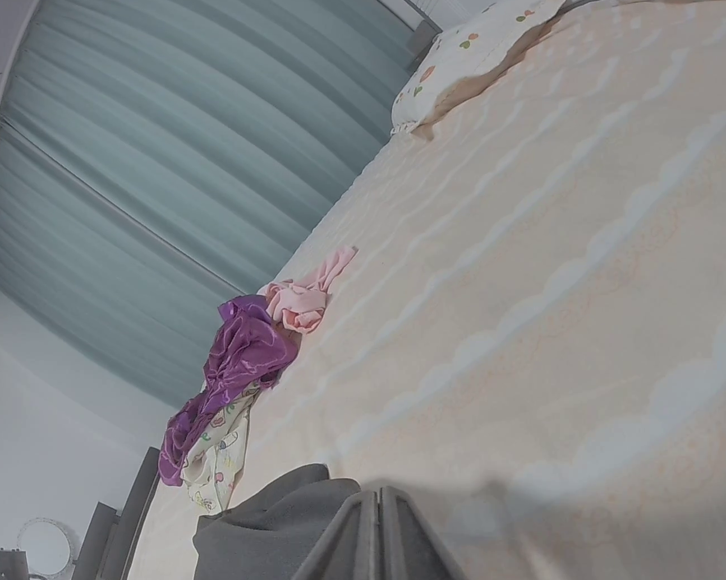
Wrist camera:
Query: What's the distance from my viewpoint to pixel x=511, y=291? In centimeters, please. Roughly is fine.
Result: 15 centimeters
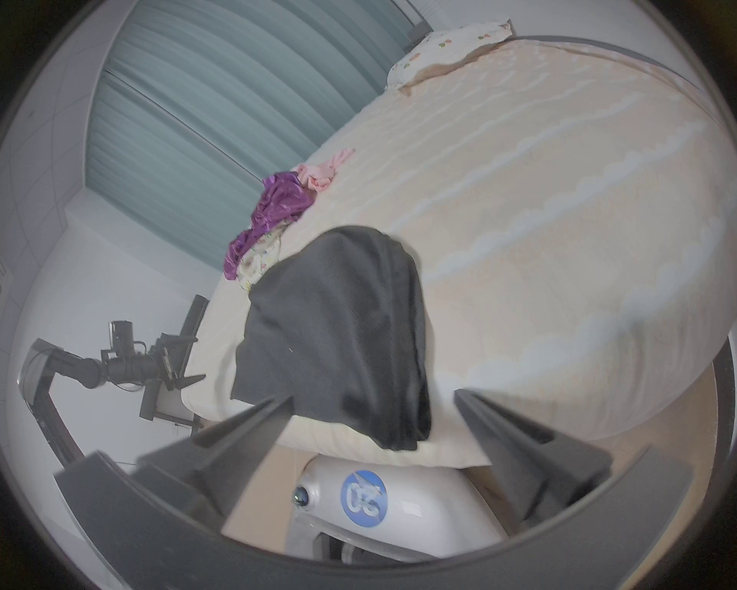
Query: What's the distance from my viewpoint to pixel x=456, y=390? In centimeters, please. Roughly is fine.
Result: 9 centimeters
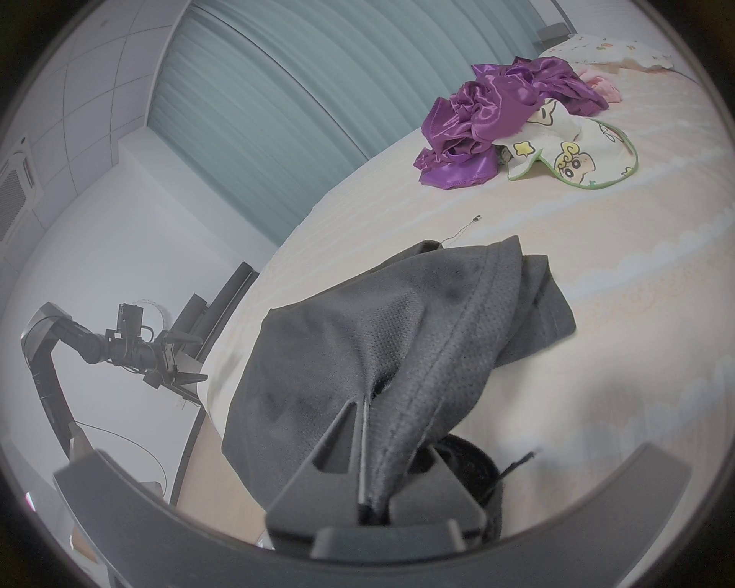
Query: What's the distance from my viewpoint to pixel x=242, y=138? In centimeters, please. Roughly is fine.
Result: 135 centimeters
